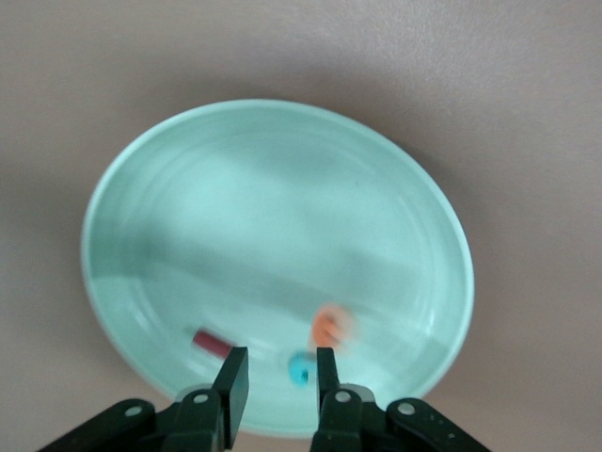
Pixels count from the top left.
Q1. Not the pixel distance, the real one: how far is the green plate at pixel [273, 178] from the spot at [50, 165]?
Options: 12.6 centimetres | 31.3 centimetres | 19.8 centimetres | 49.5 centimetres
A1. 12.6 centimetres

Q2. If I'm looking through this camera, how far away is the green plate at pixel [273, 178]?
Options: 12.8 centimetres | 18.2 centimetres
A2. 18.2 centimetres

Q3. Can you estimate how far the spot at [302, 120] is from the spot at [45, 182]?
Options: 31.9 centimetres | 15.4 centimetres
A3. 15.4 centimetres

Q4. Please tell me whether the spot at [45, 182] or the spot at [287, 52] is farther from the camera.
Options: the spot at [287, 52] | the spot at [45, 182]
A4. the spot at [45, 182]

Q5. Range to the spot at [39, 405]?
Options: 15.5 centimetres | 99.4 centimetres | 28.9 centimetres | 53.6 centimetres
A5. 28.9 centimetres

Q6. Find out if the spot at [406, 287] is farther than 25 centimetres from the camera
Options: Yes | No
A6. No

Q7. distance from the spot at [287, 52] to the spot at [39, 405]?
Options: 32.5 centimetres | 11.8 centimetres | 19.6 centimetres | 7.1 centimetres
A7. 32.5 centimetres

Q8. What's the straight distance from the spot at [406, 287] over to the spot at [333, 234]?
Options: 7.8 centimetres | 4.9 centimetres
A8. 4.9 centimetres

